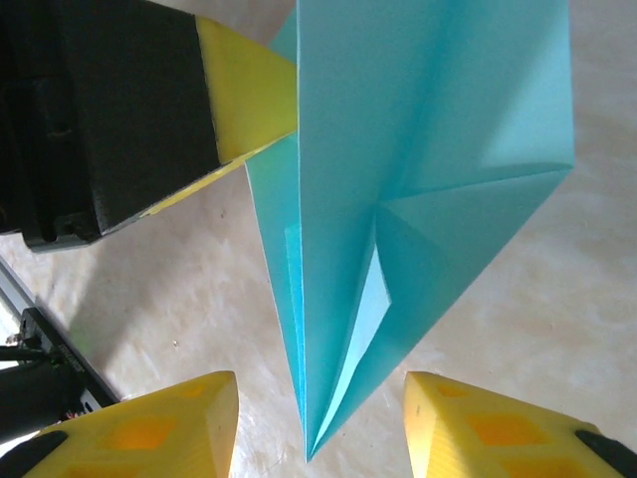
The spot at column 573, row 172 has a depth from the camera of 14.9 cm.
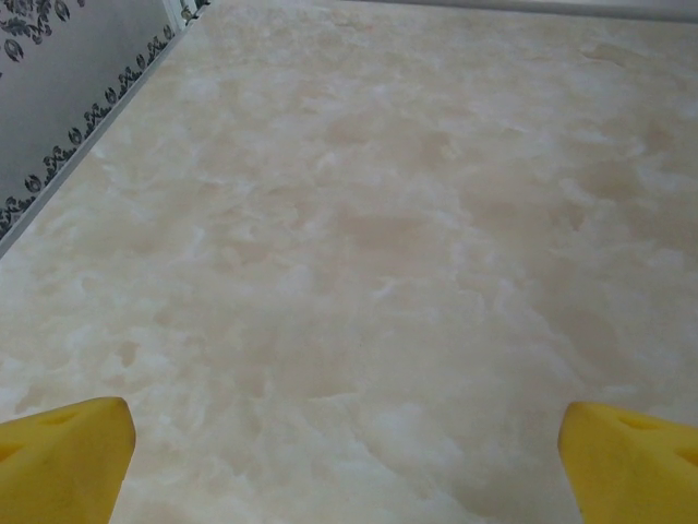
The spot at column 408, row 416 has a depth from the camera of 19.3 cm.
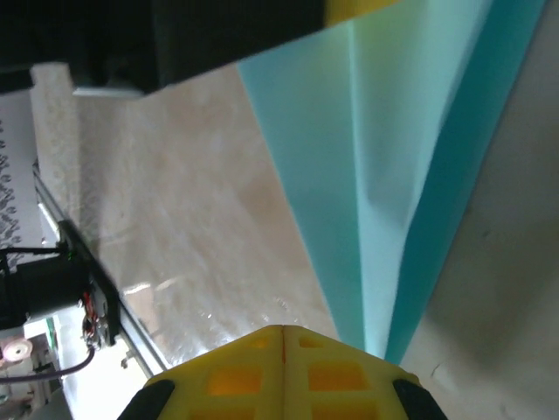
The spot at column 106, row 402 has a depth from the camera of 46.7 cm.
